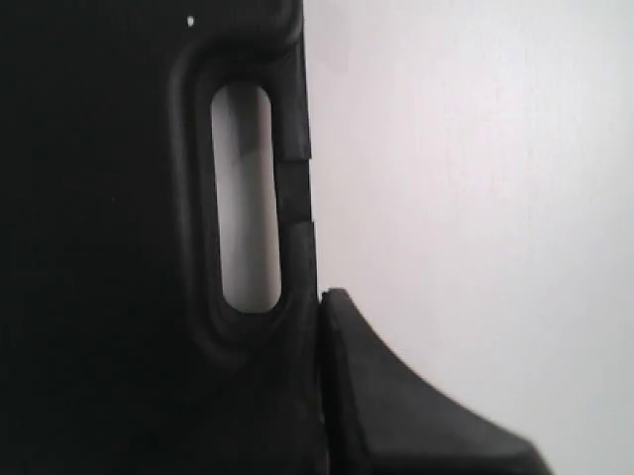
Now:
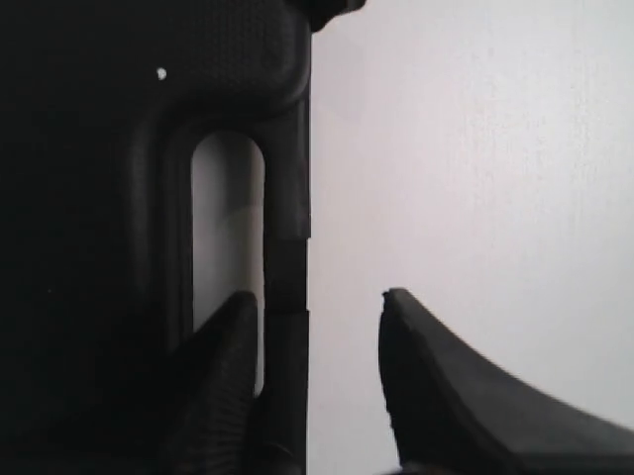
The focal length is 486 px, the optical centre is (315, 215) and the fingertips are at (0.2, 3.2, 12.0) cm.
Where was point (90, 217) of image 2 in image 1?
[140, 135]
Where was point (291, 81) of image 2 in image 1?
[290, 22]
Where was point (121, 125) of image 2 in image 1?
[161, 62]
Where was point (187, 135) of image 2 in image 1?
[209, 81]
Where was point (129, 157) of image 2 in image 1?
[167, 84]
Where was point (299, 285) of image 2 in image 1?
[304, 200]
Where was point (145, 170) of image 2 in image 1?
[181, 96]
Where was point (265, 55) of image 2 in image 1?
[268, 3]
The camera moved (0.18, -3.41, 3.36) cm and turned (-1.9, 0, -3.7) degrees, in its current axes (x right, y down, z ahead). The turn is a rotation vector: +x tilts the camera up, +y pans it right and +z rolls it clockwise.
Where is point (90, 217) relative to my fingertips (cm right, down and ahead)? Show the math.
In image 1: (140, 135)
Lens distortion: small
Corrected for the turn = (140, 135) rotated by (1.9, 0, 3.7) degrees = (145, 107)
Disparity in y = 107 - 217 = -110 px
Pixels from centre = 107 - 215 = -108 px
Depth = (focal length × move down - pixels from centre × move ahead) / disparity = (486 × (-3.41) - (-108) × 3.36) / (-110) = (-1657.26 - (-362.88)) / (-110) = -1294.38 / (-110) = 11.8 cm
Right of the camera = (x - centre x) × depth / focal length = (90 - 315) × 11.8 / 486 = -5.5 cm
Down from the camera = (y - centre y) × depth / focal length = (217 - 215) × 11.8 / 486 = 0.0 cm
From the fingertips = (right, down, depth) - fingertips = (-5.5, 0.0, 11.8) - (0.2, 3.2, 12.0) = (-5.7, -3.2, -0.2) cm
Between the fingers? no
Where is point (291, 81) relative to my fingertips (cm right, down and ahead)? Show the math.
In image 1: (290, 22)
Lens distortion: small
Corrected for the turn = (290, 22) rotated by (1.9, 0, 3.7) degrees = (303, 2)
Disparity in y = 2 - 81 = -79 px
Pixels from centre = 2 - 215 = -213 px
Depth = (focal length × move down - pixels from centre × move ahead) / disparity = (486 × (-3.41) - (-213) × 3.36) / (-79) = (-1657.26 - (-715.68)) / (-79) = -941.58 / (-79) = 11.9 cm
Right of the camera = (x - centre x) × depth / focal length = (291 - 315) × 11.9 / 486 = -0.6 cm
Down from the camera = (y - centre y) × depth / focal length = (81 - 215) × 11.9 / 486 = -3.3 cm
From the fingertips = (right, down, depth) - fingertips = (-0.6, -3.3, 11.9) - (0.2, 3.2, 12.0) = (-0.8, -6.5, -0.1) cm
Between the fingers? no
